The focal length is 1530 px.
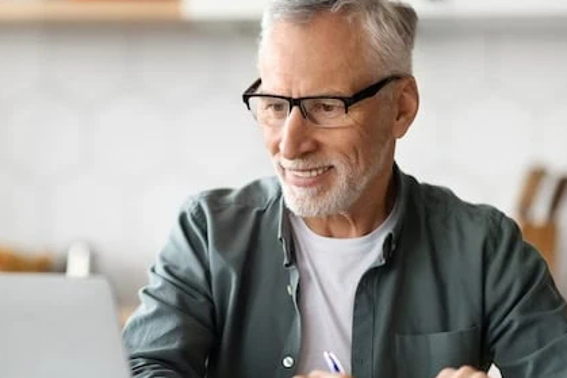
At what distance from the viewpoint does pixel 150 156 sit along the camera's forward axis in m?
4.01

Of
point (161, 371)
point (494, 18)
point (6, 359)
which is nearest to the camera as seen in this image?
point (6, 359)

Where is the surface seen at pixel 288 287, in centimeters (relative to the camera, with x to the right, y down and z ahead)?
(1, 15, 229)

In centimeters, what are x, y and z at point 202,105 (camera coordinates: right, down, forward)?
(-21, -22, 400)

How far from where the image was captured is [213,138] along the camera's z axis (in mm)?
3991

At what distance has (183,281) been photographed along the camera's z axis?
7.49ft

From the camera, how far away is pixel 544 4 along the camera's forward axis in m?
3.50

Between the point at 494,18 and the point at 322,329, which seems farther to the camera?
the point at 494,18

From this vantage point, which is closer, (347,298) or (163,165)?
(347,298)

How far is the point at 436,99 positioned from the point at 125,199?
2.80ft

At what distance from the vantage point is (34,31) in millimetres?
4057

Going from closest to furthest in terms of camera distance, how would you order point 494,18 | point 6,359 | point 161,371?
1. point 6,359
2. point 161,371
3. point 494,18

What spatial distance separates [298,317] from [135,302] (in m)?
1.61

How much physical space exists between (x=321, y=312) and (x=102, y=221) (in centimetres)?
180

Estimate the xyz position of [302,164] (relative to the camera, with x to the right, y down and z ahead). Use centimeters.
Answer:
(3, -4, 223)

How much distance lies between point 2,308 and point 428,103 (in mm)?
2421

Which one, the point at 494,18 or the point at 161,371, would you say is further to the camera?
the point at 494,18

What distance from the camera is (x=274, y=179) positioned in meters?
2.44

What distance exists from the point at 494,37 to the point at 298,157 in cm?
176

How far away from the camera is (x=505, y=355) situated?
7.35 ft

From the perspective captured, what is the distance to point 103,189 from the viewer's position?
4025 millimetres

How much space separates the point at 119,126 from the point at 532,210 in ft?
3.59

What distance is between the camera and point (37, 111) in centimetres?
405
